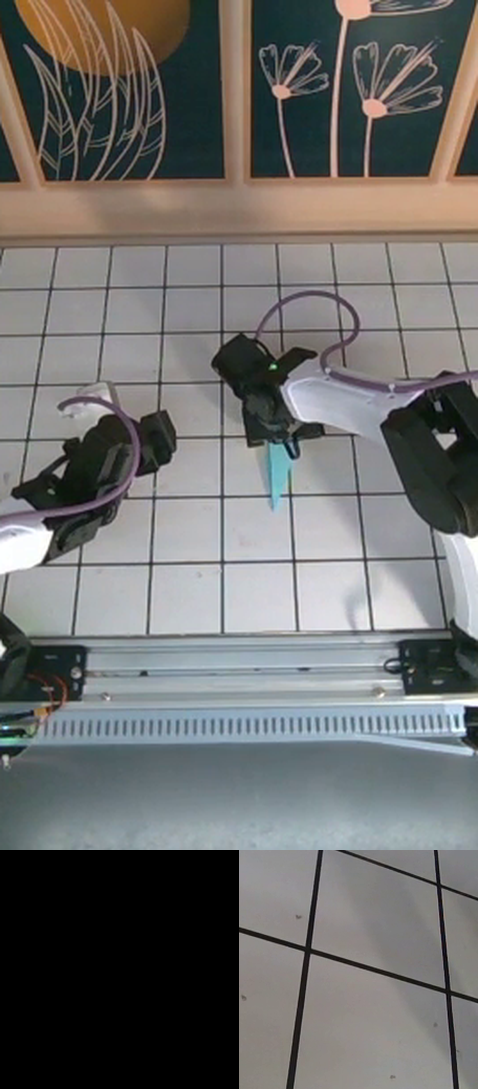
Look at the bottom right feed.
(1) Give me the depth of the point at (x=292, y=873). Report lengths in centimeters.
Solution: The camera is separated from the point at (x=292, y=873) by 28.2 cm.
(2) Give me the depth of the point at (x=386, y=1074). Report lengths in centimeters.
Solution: The camera is separated from the point at (x=386, y=1074) by 23.3 cm.
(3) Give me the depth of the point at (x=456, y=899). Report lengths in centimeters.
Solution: The camera is separated from the point at (x=456, y=899) by 34.4 cm.
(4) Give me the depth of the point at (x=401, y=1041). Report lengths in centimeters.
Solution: The camera is separated from the point at (x=401, y=1041) by 24.9 cm.
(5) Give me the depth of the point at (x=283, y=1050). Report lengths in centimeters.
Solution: The camera is separated from the point at (x=283, y=1050) by 21.2 cm.
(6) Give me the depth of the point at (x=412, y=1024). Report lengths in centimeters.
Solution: The camera is separated from the point at (x=412, y=1024) by 25.9 cm.
